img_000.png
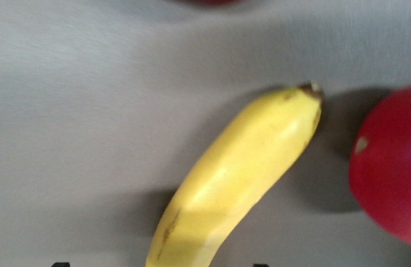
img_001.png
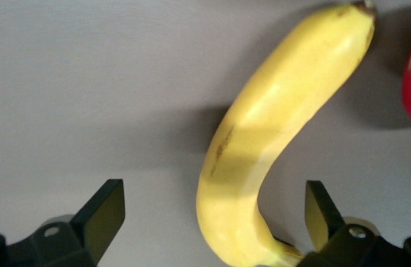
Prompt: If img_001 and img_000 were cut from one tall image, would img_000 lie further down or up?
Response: Up

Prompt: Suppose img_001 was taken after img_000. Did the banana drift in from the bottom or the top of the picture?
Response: The bottom

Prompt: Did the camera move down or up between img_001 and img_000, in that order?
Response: Up

